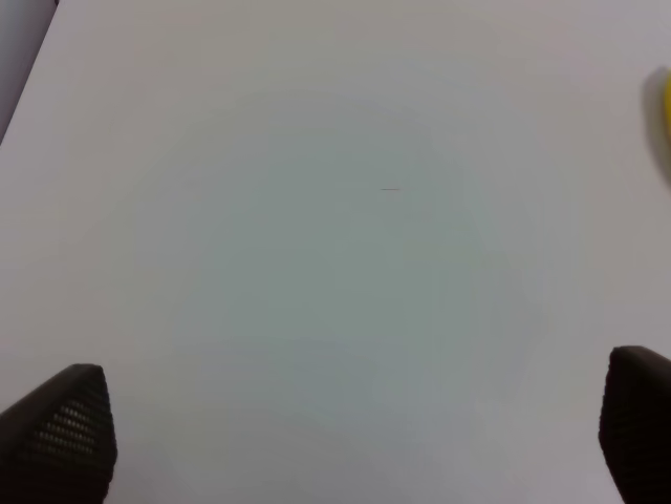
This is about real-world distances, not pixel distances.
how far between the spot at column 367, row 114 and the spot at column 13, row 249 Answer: It's about 27 centimetres.
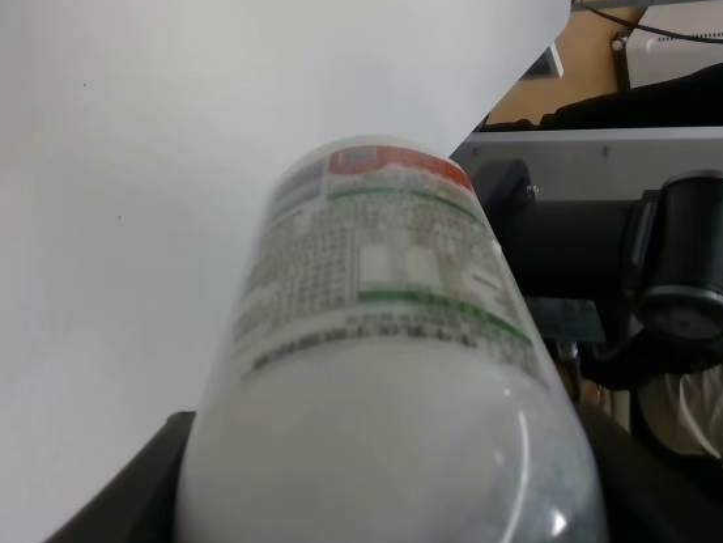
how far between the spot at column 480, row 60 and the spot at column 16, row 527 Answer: It's about 46 centimetres.
